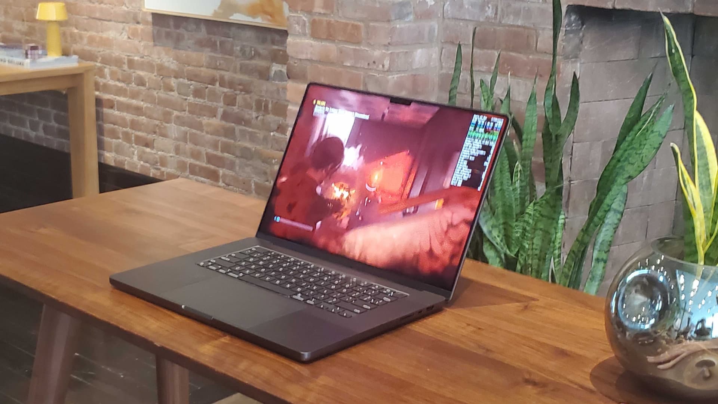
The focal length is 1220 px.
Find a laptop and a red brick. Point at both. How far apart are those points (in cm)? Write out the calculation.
Laptop: pixel (342, 227), depth ≈ 158.7 cm
Red brick: pixel (403, 84), depth ≈ 285.0 cm
Offset across the image ≈ 33.1 cm
Depth offset = 285.0 - 158.7 = 126.3 cm
Straight-line distance = √(offset across the image² + depth offset²) = √(33.1² + 126.3²) = 130.6 cm
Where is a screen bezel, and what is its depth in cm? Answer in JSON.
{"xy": [370, 267], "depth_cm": 154.7}
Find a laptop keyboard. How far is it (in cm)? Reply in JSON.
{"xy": [303, 281], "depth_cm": 150.2}
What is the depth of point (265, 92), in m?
3.734
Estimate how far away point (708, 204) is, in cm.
132.2
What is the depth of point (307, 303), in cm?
143.8
